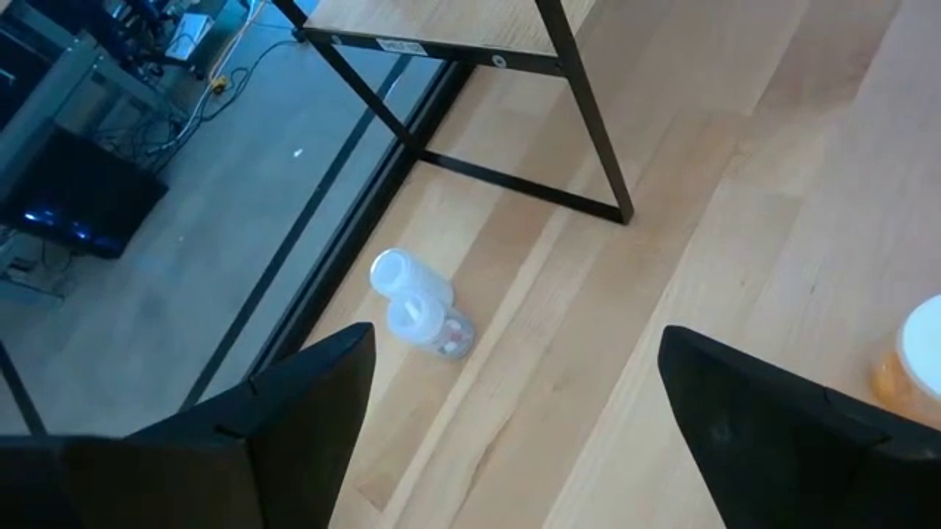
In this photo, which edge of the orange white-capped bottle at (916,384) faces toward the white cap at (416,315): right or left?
left

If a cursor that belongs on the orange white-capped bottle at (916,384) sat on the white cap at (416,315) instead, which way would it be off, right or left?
left

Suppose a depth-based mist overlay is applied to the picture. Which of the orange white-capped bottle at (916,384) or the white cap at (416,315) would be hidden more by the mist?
the white cap

